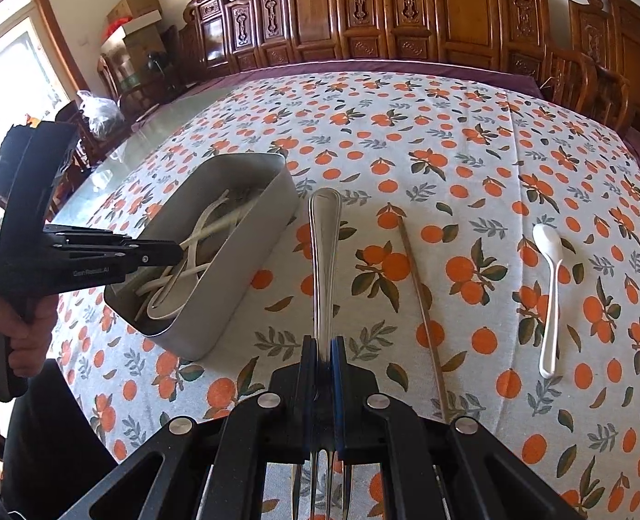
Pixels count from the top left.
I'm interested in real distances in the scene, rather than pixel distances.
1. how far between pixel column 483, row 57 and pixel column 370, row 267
approx. 117.2cm
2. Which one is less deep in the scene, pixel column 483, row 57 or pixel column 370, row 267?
pixel column 370, row 267
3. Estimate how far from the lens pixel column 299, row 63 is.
approx. 115.1cm
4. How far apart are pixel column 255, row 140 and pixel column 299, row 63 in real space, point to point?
approx. 105.9cm
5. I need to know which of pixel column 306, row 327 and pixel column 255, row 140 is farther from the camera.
pixel column 255, row 140
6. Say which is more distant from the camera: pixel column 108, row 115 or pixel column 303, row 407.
pixel column 108, row 115
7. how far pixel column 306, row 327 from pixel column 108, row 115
approx. 205.9cm
